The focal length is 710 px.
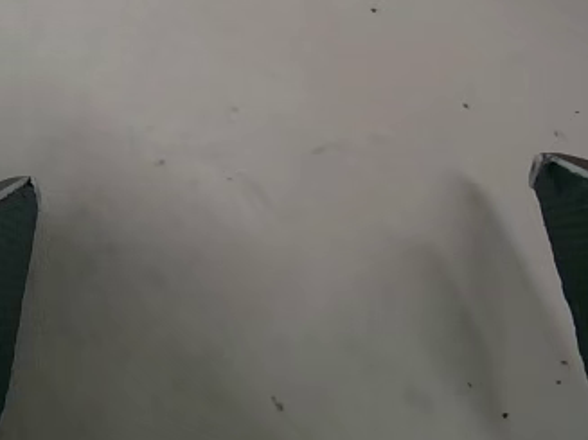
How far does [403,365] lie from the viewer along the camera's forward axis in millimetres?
110

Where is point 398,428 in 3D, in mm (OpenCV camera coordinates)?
(14, 29, 104)

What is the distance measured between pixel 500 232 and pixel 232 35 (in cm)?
6.2

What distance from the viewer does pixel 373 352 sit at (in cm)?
11.0

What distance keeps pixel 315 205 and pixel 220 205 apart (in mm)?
16

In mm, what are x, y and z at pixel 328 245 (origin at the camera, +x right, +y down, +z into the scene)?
(5, 4, 118)

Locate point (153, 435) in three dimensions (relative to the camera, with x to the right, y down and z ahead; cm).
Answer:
(-1.9, 2.9, 9.6)

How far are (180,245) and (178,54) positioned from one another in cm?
4.1

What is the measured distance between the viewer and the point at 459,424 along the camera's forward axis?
10.6 centimetres

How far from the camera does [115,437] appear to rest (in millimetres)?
95

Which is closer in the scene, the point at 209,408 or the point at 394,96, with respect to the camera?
the point at 209,408

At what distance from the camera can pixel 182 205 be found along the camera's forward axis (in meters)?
0.116

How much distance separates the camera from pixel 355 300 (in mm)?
114

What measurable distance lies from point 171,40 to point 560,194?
2.99 inches

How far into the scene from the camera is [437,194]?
0.418ft

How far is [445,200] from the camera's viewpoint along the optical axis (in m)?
0.127

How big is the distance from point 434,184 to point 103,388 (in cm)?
6.7

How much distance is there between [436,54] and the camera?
0.148 m

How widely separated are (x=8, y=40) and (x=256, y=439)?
0.277 feet
